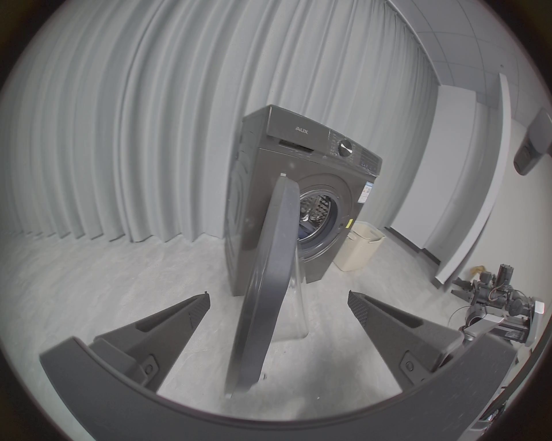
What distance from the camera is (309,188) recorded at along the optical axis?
1.712 feet

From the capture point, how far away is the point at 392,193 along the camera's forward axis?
177.0 centimetres

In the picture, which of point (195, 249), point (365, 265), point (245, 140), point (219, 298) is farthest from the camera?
point (365, 265)

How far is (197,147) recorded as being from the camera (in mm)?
727

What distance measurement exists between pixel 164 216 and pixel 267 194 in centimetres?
78.4

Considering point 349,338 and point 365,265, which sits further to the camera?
point 365,265

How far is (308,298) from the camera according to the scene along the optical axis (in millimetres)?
825

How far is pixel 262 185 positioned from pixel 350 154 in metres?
0.354

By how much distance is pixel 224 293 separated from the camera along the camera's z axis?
0.724 meters

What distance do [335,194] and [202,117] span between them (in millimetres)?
785

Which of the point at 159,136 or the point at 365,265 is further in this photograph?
the point at 365,265

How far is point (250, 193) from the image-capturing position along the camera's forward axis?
0.446 meters

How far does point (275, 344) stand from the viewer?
21.77 inches

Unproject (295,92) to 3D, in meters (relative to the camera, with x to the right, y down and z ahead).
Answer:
(0.128, -0.801, 0.752)

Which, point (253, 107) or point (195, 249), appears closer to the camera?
point (253, 107)

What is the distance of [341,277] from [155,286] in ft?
4.033

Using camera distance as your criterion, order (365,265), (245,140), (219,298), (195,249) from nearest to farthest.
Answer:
(245,140) → (219,298) → (195,249) → (365,265)

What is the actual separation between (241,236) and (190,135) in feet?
2.045

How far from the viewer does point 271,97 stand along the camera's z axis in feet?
2.279

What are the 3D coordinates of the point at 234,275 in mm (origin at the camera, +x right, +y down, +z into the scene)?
(-180, 248, 631)

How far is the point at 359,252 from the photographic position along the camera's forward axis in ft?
3.341

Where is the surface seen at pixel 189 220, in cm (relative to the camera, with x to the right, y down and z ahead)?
(-56.1, 0.2, 90.2)

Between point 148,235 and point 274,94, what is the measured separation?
123.5cm
